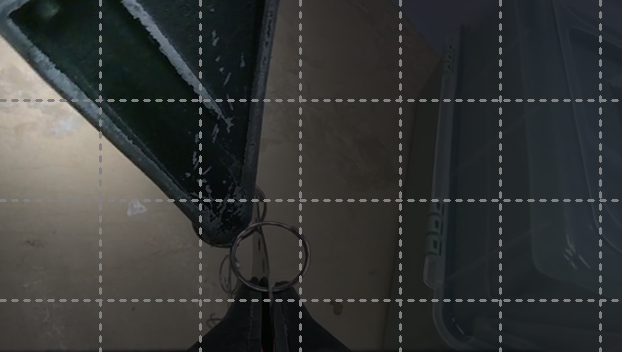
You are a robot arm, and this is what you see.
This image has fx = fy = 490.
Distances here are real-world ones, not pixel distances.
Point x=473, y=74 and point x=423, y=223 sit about 18.0 cm from each other.
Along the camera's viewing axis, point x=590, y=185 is 32.3 cm out.
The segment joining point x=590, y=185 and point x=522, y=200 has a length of 4.0 cm.
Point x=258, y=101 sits 12.5 cm from the camera.
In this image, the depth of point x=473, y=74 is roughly 51.2 cm.
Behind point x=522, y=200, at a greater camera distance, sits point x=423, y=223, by 9.0 cm.
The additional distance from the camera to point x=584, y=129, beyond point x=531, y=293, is 6.1 cm.
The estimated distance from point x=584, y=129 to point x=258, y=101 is 31.9 cm.
